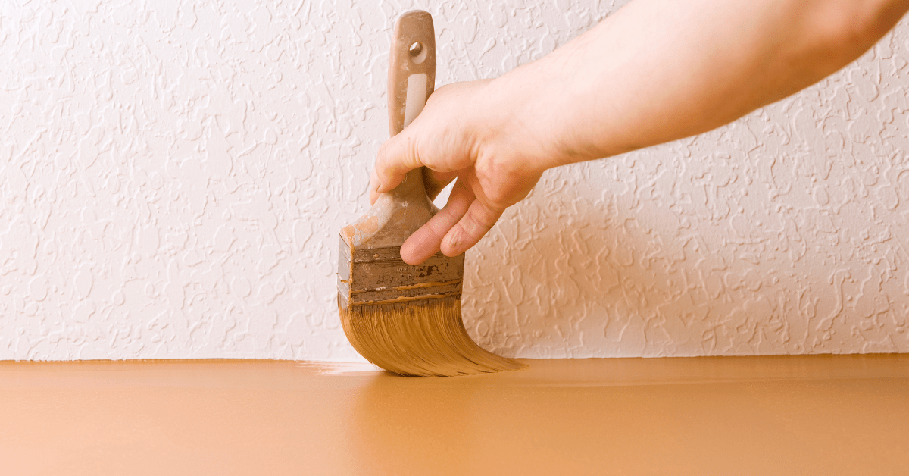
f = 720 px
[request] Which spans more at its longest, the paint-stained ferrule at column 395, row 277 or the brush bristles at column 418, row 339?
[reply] the brush bristles
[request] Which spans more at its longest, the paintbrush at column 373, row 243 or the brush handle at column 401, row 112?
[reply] the paintbrush
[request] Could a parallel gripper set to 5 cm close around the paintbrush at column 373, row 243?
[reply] no
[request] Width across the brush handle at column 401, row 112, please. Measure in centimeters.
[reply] 2.9 cm
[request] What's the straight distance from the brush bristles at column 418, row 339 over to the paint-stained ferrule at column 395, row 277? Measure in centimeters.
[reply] 4.8 cm
